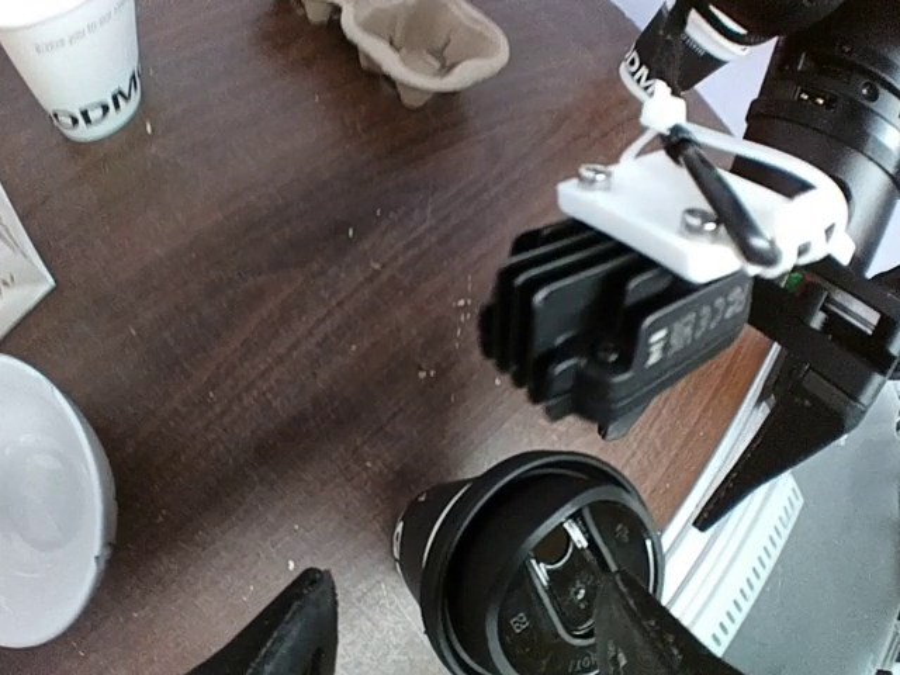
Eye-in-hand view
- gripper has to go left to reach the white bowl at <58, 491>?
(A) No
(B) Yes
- (B)
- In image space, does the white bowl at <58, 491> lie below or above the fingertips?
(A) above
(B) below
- (A)
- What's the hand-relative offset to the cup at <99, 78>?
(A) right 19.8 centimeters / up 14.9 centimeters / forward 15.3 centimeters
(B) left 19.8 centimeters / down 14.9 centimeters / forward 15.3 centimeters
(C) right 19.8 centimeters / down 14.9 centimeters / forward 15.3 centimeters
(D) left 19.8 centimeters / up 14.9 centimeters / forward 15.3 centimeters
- (D)
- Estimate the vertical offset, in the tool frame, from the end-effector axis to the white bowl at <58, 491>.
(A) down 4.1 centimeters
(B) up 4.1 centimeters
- (A)
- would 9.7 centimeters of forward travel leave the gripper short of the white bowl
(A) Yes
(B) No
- (B)
